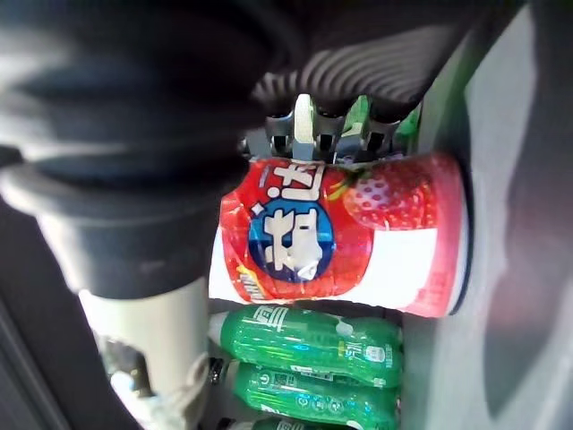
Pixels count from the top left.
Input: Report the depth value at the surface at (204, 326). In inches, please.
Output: 3.0 in.
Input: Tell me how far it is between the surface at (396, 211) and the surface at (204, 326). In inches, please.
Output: 2.7 in.
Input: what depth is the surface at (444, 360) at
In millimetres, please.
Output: 113 mm.
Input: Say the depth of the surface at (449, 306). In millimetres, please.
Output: 93 mm.
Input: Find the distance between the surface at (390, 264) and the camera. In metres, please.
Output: 0.092 m.
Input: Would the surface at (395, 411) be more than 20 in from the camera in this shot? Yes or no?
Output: No.
